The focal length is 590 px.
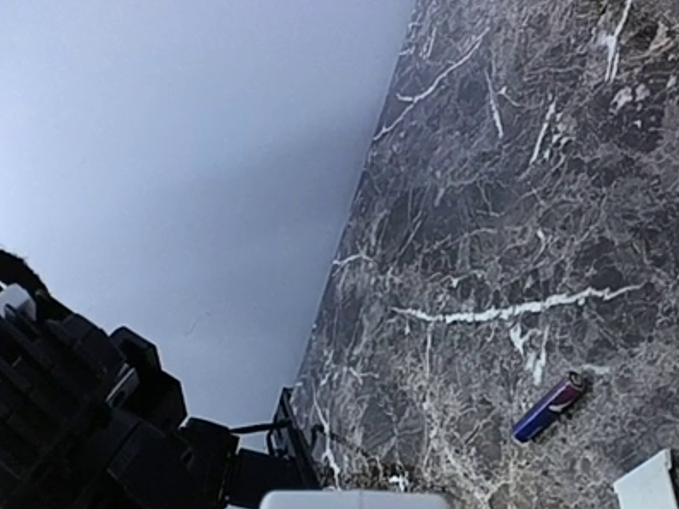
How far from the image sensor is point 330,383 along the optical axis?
1.931 ft

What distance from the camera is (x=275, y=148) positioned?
74.8 cm

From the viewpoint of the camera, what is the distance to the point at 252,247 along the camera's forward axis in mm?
753

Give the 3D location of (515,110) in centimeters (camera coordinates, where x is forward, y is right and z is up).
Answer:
(36.5, 11.4, 9.4)

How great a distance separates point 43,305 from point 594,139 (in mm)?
259

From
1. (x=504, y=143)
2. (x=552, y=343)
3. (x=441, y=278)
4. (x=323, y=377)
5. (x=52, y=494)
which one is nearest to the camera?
(x=52, y=494)

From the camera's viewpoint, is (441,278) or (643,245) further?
(441,278)

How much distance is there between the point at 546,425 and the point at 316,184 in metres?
0.559

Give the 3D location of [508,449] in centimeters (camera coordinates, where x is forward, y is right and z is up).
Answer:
(26.4, 8.1, -9.4)

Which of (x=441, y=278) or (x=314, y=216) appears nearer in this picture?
(x=441, y=278)

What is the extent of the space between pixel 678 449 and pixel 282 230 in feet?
2.056

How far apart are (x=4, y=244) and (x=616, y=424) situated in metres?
0.738

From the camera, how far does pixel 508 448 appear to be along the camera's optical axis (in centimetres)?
26.5

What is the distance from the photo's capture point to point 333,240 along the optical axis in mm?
768

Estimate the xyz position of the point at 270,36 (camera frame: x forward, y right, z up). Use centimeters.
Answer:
(73.7, -9.2, 28.7)

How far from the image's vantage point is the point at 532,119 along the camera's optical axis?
340 mm

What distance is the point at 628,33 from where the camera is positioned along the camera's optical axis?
25.9 centimetres

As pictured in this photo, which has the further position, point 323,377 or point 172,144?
point 172,144

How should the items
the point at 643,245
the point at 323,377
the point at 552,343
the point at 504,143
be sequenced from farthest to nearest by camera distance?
the point at 323,377 > the point at 504,143 > the point at 552,343 > the point at 643,245

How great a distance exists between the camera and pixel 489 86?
1.369 ft

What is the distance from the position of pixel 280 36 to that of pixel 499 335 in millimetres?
569

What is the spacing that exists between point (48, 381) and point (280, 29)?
0.728 meters

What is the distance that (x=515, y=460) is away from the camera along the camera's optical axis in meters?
0.255
